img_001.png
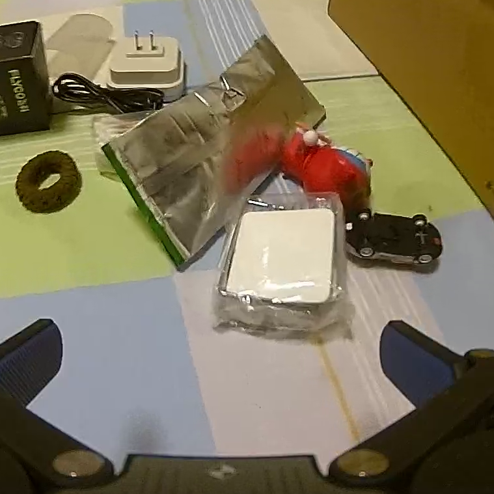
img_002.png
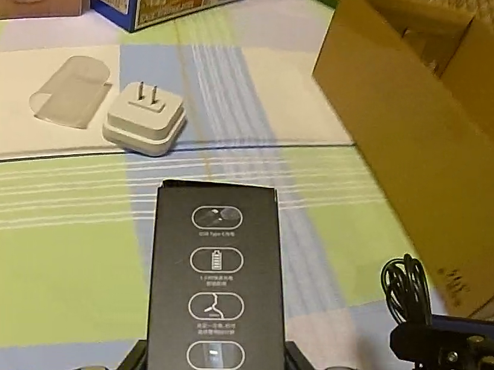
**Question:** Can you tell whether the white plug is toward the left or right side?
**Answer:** Left

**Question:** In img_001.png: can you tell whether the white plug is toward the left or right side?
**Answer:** Left

